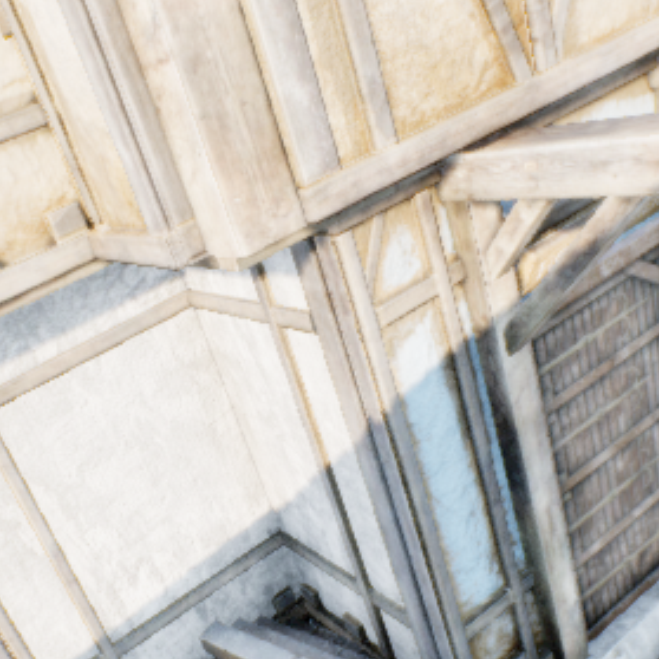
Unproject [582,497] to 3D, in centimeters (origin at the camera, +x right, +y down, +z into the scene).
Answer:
(134, 93, 424)

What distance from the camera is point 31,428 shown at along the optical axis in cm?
396

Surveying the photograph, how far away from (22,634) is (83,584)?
0.44 metres

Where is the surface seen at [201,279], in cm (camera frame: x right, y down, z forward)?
(-73, -26, 423)

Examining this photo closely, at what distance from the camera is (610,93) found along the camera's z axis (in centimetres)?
397

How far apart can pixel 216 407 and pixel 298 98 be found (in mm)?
2447

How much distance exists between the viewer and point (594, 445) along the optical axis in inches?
167

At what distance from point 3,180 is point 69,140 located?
37cm

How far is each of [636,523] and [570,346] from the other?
1.34 m

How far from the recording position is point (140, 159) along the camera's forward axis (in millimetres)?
2631

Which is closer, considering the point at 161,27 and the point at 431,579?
the point at 161,27

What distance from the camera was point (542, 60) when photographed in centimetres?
331

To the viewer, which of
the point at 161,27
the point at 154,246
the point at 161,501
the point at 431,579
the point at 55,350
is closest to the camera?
the point at 161,27

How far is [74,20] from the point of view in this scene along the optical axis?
2513mm

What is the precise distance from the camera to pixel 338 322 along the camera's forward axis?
10.8 feet

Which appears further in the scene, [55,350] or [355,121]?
[55,350]

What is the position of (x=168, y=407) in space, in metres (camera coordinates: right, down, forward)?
(-0.98, 0.48, 4.45)

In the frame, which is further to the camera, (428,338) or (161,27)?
(428,338)

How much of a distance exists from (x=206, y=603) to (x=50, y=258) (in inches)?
104

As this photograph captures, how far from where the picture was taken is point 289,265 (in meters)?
3.42

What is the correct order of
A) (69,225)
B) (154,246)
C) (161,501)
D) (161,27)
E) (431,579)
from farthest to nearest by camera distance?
(161,501) > (431,579) > (69,225) > (154,246) > (161,27)

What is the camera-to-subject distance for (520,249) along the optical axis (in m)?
3.36

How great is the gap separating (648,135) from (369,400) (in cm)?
147
